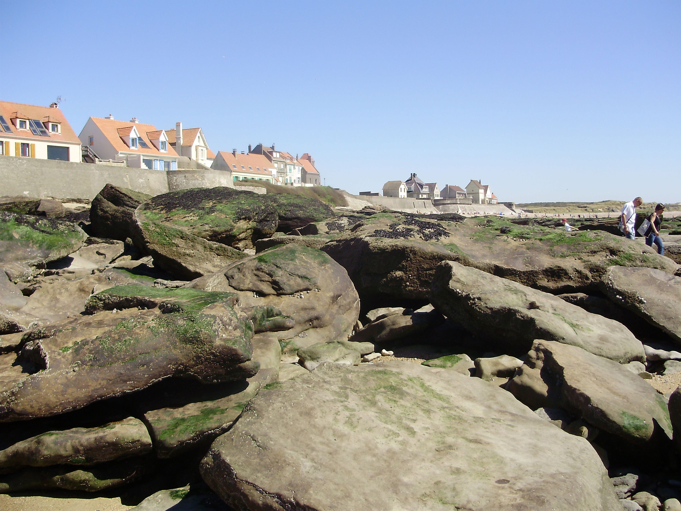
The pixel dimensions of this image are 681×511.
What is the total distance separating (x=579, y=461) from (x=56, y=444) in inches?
130

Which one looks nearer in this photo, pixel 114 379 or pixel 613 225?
pixel 114 379

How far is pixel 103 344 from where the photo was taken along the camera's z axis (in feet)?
11.5

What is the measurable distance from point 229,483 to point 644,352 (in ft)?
14.5

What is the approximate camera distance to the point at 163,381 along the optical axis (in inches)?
147

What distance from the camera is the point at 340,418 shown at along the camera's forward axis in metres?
2.97

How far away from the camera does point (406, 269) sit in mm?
6520

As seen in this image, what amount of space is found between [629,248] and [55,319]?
7137 mm

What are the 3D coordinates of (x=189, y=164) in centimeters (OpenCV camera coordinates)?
(-1278, -773, 4159)

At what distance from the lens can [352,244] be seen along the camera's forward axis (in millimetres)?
7145

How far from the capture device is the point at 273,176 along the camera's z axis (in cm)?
6469

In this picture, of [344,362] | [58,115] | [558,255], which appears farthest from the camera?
[58,115]

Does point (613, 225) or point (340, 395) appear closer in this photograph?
point (340, 395)

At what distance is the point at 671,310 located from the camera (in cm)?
534

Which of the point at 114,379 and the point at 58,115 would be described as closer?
the point at 114,379

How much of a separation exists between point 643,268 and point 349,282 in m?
3.62

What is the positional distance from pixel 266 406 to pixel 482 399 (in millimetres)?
1582

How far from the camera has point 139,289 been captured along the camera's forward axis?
191 inches

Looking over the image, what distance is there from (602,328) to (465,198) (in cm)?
6803

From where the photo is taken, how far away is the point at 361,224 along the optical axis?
8.38m

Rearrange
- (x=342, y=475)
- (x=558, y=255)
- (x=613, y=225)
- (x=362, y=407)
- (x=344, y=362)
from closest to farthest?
(x=342, y=475), (x=362, y=407), (x=344, y=362), (x=558, y=255), (x=613, y=225)

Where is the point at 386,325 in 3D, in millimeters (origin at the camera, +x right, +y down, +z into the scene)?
(555, 837, 5855)

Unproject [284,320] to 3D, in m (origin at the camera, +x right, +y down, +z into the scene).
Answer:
(-0.60, 0.70, 5.26)
